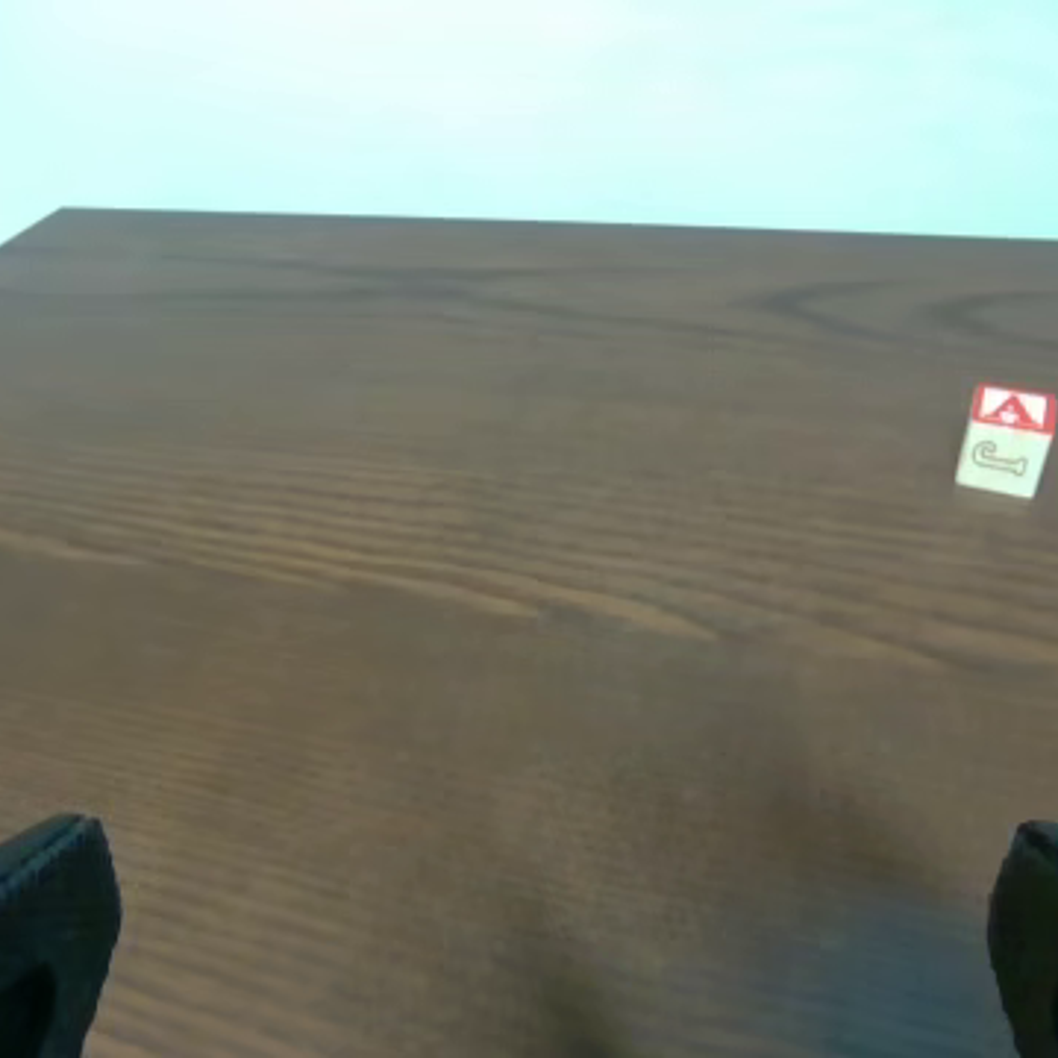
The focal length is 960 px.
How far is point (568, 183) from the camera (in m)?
0.64
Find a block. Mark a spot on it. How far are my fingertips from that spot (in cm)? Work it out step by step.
Where the fingertips would meet: at (534, 868), depth ≈ 9.5 cm
Block: at (1012, 412), depth ≈ 36.3 cm
Ahead = object depth - fingertip depth = 36.3 - 9.5 = 26.8 cm
Right of the fingertips ≈ 17.9 cm
Down from the fingertips ≈ -7.8 cm
Distance = √(ahead² + right² + down²) = √(26.8² + 17.9² + (-7.8)²) = 33.2 cm
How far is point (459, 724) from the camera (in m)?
0.30
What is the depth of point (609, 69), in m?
0.59
